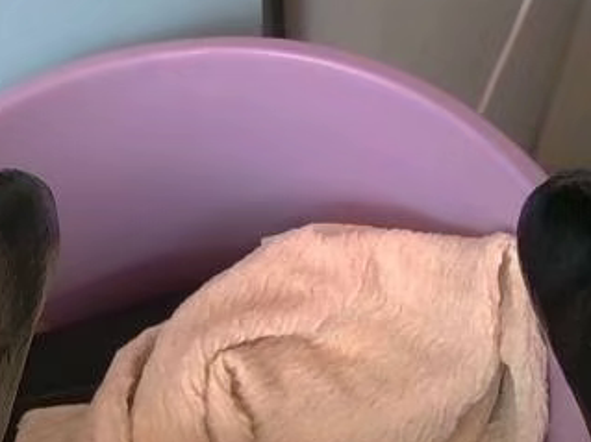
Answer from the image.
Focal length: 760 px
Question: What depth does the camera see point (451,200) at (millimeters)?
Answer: 356 mm

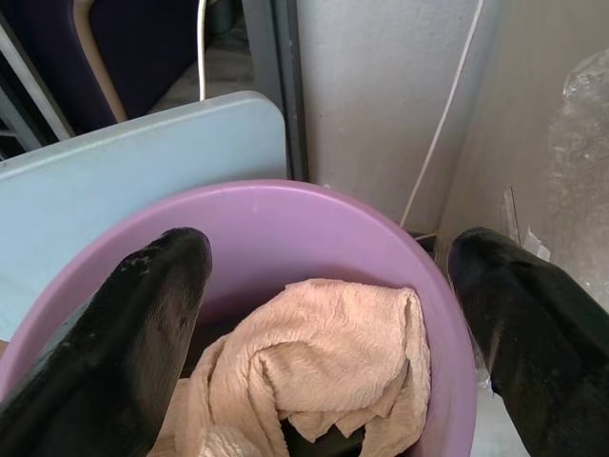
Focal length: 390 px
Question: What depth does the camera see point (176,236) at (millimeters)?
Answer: 91 mm

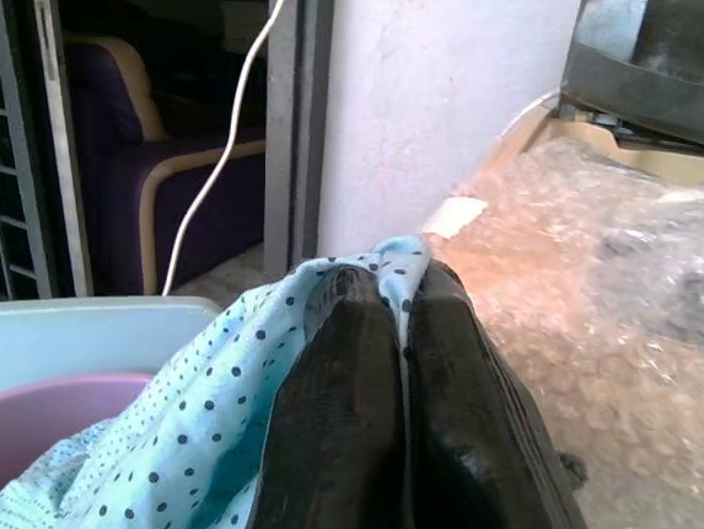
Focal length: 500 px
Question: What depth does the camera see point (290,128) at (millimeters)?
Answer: 745 mm

